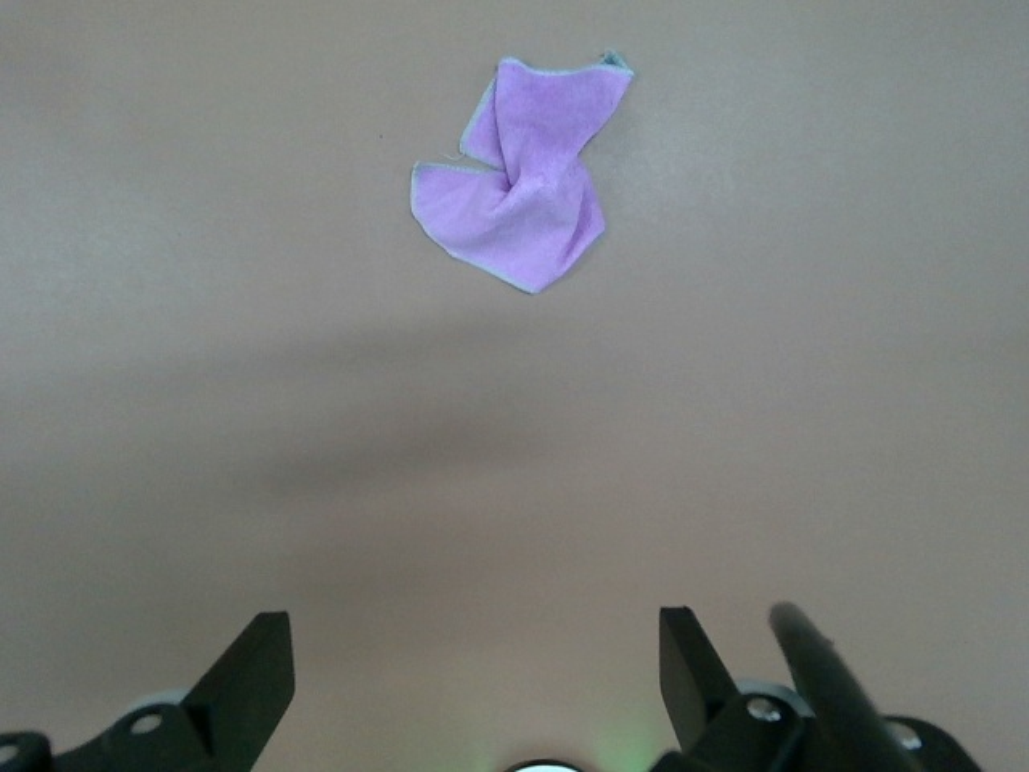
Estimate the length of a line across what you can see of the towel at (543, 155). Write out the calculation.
True size ≈ 21.7 cm
Endpoints: (460, 258), (622, 60)
Apparent size = √((622 − 460)² + (258 − 60)²) = 256 px
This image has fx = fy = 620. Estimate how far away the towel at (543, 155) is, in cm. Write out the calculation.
Distance = focal length × true size / apparent size = 620 × 21.7 / 256 = 52.6 cm
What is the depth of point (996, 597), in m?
0.64
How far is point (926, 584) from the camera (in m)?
0.64
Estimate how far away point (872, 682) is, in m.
0.66
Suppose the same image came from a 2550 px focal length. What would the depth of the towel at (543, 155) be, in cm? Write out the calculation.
Distance = focal length × true size / apparent size = 2550 × 21.7 / 256 = 216.2 cm
